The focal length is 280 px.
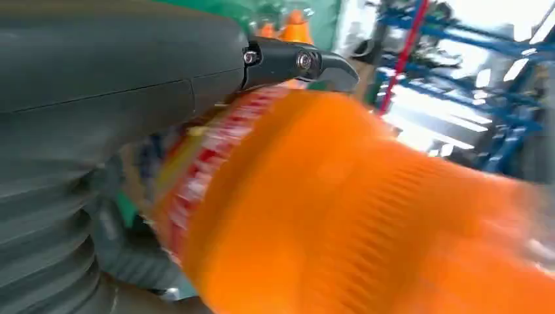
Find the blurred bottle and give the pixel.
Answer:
(366,216)

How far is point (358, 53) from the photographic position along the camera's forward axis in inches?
41.28

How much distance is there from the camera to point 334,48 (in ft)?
2.928
